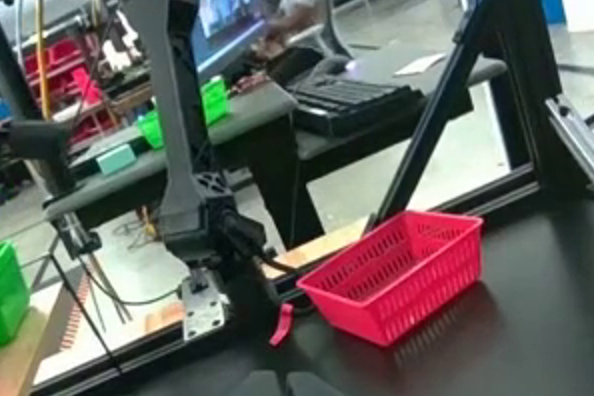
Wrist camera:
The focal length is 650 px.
**Would the red basket located at (407, 289) mostly fit inside a crop of the image's right half?**
Yes.

**Would nudging the camera leftward bring the red basket located at (407, 289) closer to the middle of the view?**
No.

